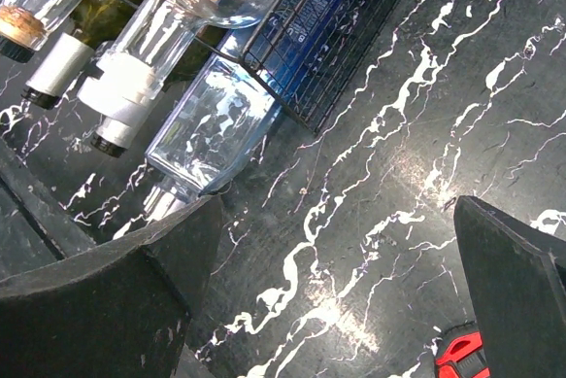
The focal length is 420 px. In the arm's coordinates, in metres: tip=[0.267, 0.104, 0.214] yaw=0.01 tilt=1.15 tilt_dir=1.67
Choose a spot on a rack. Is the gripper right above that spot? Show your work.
Rack: pixel (304, 28)
Going straight down, the gripper lands at: (386, 238)
Gap right in the picture: about -0.050 m
Gap up in the picture: about 0.152 m
Picture right, in the arm's axes = (cos(yaw), sin(yaw)) = (cos(0.01), sin(0.01)) = (1.000, 0.010)
Picture up, in the arm's axes = (-sin(yaw), cos(yaw)) = (-0.010, 1.000)
Move = gap right * picture right + gap up * picture up = -0.050 * (1.000, 0.010) + 0.152 * (-0.010, 1.000) = (-0.052, 0.151) m
New position = tip + move = (0.267, 0.104) + (-0.052, 0.151) = (0.215, 0.255) m
Length of the move = sqrt((-0.052)^2 + 0.151^2) = 0.160 m
Lined up (within 0.02 m)? 0.160 >= 0.02, so no
